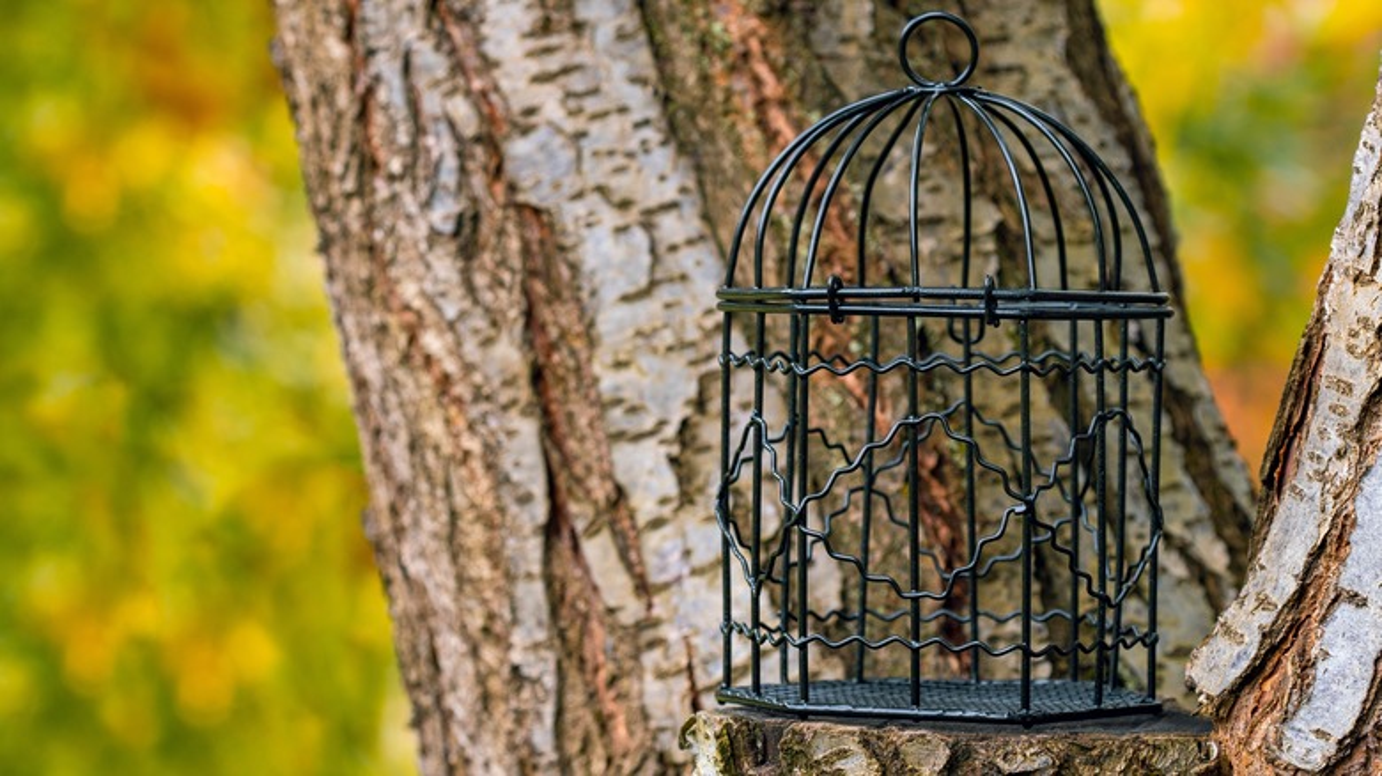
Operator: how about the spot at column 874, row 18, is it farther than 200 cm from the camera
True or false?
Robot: False.
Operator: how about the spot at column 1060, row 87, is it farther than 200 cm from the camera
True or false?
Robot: False.
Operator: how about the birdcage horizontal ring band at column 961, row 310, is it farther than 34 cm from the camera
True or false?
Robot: True.
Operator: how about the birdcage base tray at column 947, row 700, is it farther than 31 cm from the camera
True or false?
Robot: True.
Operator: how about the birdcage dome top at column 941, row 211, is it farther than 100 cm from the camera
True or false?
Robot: False.
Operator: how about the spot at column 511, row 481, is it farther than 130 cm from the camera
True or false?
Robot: False.
